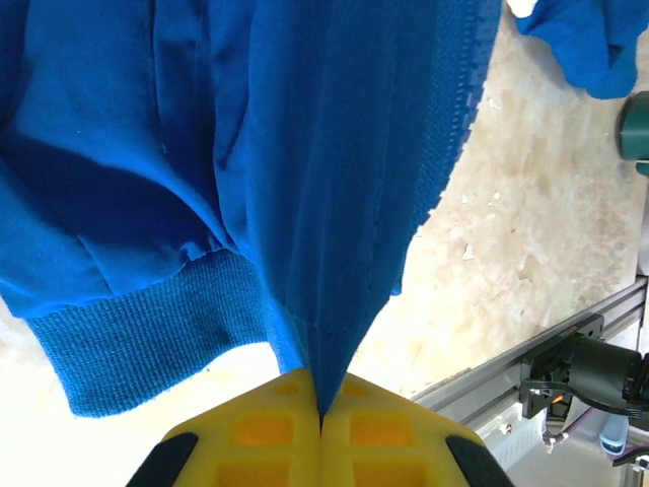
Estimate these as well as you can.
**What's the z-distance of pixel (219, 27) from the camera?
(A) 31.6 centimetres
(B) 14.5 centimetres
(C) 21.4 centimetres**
B

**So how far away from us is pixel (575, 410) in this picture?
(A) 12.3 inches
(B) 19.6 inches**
B

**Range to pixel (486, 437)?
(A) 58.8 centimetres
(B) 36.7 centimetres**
B

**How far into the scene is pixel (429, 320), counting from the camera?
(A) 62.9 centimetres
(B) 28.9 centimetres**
B

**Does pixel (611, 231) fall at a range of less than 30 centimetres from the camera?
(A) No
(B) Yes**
A

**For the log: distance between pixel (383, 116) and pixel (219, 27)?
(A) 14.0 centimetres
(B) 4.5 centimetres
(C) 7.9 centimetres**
C

